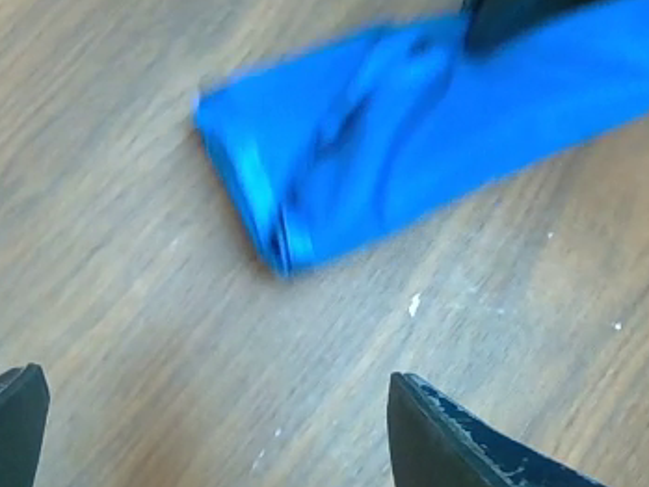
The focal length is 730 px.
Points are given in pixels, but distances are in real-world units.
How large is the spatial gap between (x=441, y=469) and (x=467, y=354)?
0.622ft

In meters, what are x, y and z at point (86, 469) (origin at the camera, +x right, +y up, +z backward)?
(-0.086, -0.082, -0.252)

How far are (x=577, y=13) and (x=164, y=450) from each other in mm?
236

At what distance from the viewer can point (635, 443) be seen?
0.998 ft

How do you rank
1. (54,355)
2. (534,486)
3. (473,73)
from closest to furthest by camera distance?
1. (534,486)
2. (54,355)
3. (473,73)

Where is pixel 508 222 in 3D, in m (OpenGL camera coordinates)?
(0.075, 0.009, -0.309)

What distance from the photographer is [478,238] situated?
304 mm

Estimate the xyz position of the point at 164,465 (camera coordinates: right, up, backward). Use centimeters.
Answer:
(-5.9, -8.1, -25.9)

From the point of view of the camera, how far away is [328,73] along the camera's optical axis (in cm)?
28.1

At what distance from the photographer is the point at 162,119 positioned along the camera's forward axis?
28.2cm

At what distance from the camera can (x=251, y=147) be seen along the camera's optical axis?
26.0 centimetres

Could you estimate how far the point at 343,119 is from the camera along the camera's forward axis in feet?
0.916

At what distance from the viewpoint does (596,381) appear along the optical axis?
0.305m

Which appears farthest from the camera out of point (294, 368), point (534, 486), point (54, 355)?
point (294, 368)

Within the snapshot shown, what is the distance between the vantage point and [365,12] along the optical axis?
31.1cm

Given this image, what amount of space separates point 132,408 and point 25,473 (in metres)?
0.133

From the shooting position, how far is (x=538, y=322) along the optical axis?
30.4 cm

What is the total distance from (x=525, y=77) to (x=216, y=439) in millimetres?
187

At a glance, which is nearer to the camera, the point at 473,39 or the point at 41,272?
the point at 41,272

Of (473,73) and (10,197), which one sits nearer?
(10,197)

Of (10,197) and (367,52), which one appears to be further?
(367,52)

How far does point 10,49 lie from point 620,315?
0.269 m

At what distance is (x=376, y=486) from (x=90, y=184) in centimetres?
15.8
